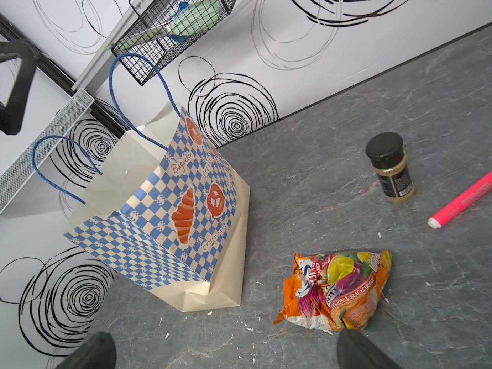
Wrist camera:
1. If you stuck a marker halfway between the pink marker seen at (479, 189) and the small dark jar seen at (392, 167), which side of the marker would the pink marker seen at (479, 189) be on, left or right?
right
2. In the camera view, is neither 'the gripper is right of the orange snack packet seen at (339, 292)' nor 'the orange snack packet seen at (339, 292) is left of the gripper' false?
no
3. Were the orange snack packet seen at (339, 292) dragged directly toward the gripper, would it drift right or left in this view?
left
